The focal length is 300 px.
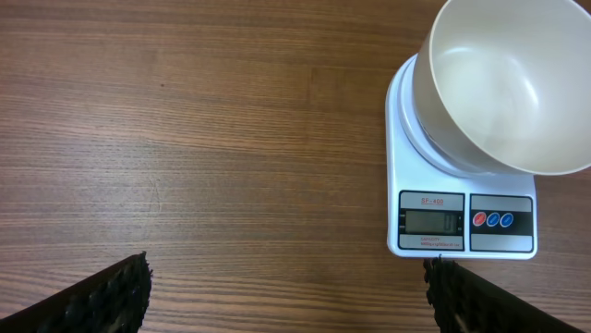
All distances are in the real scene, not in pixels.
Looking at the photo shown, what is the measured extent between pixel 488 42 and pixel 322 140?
0.19 metres

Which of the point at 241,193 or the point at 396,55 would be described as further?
the point at 396,55

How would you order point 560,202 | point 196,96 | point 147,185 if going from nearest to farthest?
point 147,185 → point 196,96 → point 560,202

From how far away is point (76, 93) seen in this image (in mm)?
289

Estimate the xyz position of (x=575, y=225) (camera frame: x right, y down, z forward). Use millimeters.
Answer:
(303, 63, 321)

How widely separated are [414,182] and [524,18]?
179 millimetres

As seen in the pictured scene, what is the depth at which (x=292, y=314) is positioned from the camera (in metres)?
0.27

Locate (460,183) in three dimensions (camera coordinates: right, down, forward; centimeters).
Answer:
(16.0, 1.6, 29.0)

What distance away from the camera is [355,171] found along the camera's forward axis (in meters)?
0.30

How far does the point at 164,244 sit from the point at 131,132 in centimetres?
11.2

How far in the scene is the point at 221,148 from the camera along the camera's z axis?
11.59 inches

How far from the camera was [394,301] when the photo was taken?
284 mm

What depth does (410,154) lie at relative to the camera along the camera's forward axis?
0.952 feet

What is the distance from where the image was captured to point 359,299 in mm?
280

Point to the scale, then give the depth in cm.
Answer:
(461, 222), 28.6 cm

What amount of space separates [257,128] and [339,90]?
0.321 feet

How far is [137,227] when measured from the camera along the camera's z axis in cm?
27.1
